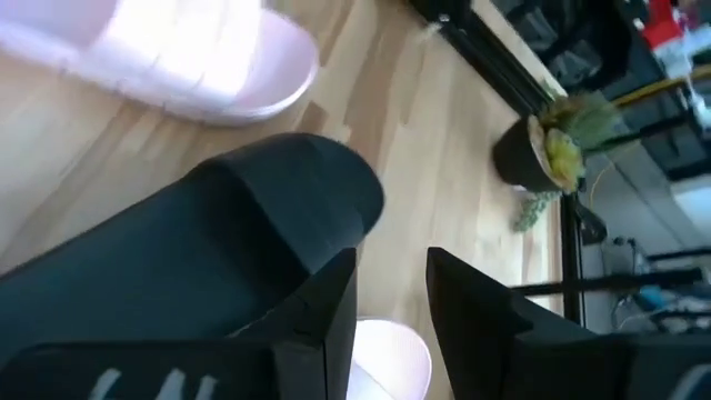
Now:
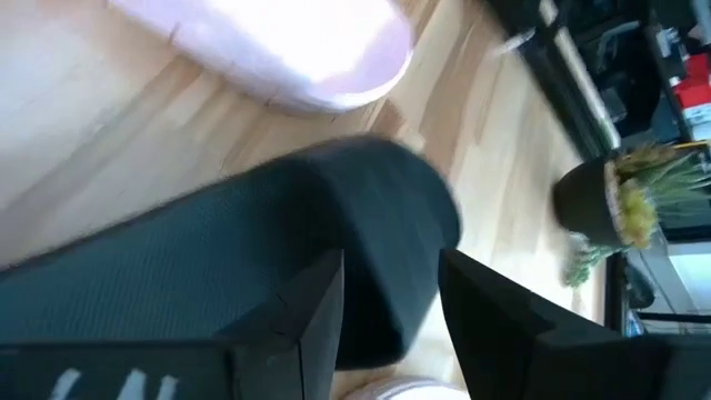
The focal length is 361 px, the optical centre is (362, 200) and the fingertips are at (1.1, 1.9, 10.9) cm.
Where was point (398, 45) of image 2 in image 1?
[304, 58]
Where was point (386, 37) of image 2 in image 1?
[293, 54]
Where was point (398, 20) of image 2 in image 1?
[301, 38]
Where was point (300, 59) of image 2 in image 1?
[220, 87]
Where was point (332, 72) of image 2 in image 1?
[249, 91]
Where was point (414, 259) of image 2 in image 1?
[328, 235]
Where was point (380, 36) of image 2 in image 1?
[287, 53]
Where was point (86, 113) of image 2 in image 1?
[62, 155]
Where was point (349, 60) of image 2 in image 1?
[262, 78]
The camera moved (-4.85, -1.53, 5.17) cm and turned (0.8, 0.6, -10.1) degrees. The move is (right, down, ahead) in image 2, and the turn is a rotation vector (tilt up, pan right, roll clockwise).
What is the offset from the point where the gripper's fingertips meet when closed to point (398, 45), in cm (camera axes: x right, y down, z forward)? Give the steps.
Same point in image 1: (304, 58)
Lens distortion: small
Corrected for the turn = (304, 58) rotated by (-0.8, -0.6, 10.1) degrees = (326, 55)
Parallax in x = 326 − 398 = -72 px
Pixels from centre = 326 − 362 = -36 px
Depth = (focal length × move right − pixels from centre × move ahead) ÷ parallax = (361 × (-4.85) − (-36) × 5.17) ÷ (-72) = (-1750.85 − (-186.12)) ÷ (-72) = -1564.73 ÷ (-72) = 21.7 cm
Right of the camera = (x − centre x) × depth ÷ focal length = (398 − 362) × 21.7 ÷ 361 = 2.2 cm
Down from the camera = (y − centre y) × depth ÷ focal length = (45 − 200) × 21.7 ÷ 361 = -9.3 cm
From the fingertips = (right, down, depth) − fingertips = (2.2, -9.3, 21.7) − (1.1, 1.9, 10.9) = (1.1, -11.2, 10.8) cm
Is that point where the fingertips would close? no
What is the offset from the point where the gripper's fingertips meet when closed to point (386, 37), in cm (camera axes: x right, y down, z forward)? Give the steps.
Same point in image 1: (293, 54)
Lens distortion: small
Corrected for the turn = (293, 54) rotated by (-0.8, -0.6, 10.1) degrees = (316, 49)
Parallax in x = 316 − 386 = -70 px
Pixels from centre = 316 − 362 = -46 px
Depth = (focal length × move right − pixels from centre × move ahead) ÷ parallax = (361 × (-4.85) − (-46) × 5.17) ÷ (-70) = (-1750.85 − (-237.82)) ÷ (-70) = -1513.03 ÷ (-70) = 21.6 cm
Right of the camera = (x − centre x) × depth ÷ focal length = (386 − 362) × 21.6 ÷ 361 = 1.4 cm
Down from the camera = (y − centre y) × depth ÷ focal length = (37 − 200) × 21.6 ÷ 361 = -9.8 cm
From the fingertips = (right, down, depth) − fingertips = (1.4, -9.8, 21.6) − (1.1, 1.9, 10.9) = (0.3, -11.7, 10.7) cm
Is that point where the fingertips would close? no
